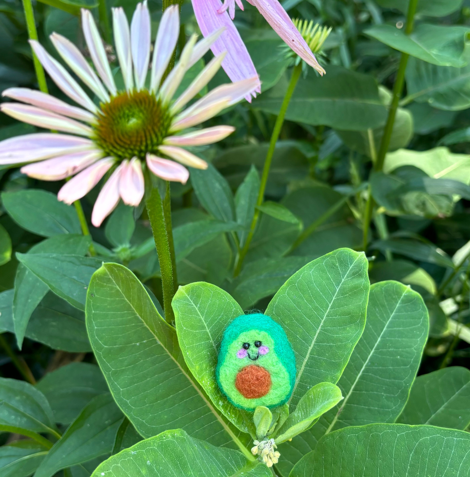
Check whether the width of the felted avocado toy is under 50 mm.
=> yep
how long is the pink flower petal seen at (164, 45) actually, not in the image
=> 36 mm
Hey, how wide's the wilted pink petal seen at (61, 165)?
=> 8 mm
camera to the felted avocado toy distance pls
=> 283 mm
